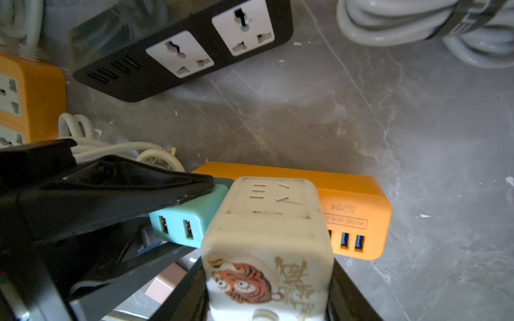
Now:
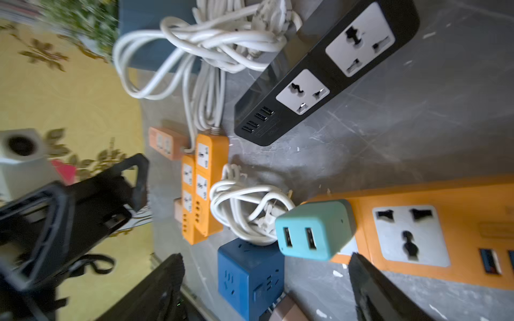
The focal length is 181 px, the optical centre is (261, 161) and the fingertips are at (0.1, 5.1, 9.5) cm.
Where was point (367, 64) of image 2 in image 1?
[251, 50]
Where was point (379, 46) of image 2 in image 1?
[262, 38]
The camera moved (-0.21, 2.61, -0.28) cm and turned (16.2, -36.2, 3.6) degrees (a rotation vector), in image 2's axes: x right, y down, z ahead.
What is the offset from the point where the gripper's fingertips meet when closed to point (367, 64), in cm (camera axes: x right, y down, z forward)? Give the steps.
In image 1: (251, 50)
Lens distortion: small
With the camera's turn undone = (251, 50) rotated by (-16.2, 36.2, -3.6) degrees = (366, 98)
Shift in y = 98 - 64 = 34 px
Pixels from centre = 98 - 161 = -63 px
Depth = (focal length * move down - pixels from centre * move ahead) / shift = (181 * 2.61 - (-63) * (-0.28)) / 34 = (472.41 - 17.64) / 34 = 454.77 / 34 = 13.4 cm
Right of the camera ≈ 7.9 cm
Down from the camera ≈ -6.7 cm
Offset = (right, down, depth) - fingertips = (7.9, -6.7, 13.4) - (0.1, 5.1, 9.5) = (7.8, -11.8, 3.9) cm
Between the fingers? no
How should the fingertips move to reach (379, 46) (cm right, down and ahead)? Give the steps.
In image 1: (262, 38)
Lens distortion: small
With the camera's turn undone = (262, 38) rotated by (-16.2, 36.2, -3.6) degrees = (377, 83)
Shift in y = 83 - 46 = 37 px
Pixels from centre = 83 - 161 = -78 px
Depth = (focal length * move down - pixels from centre * move ahead) / shift = (181 * 2.61 - (-78) * (-0.28)) / 37 = (472.41 - 21.84) / 37 = 450.57 / 37 = 12.2 cm
Right of the camera ≈ 8.0 cm
Down from the camera ≈ -7.2 cm
Offset = (right, down, depth) - fingertips = (8.0, -7.2, 12.2) - (0.1, 5.1, 9.5) = (7.9, -12.3, 2.7) cm
Between the fingers? no
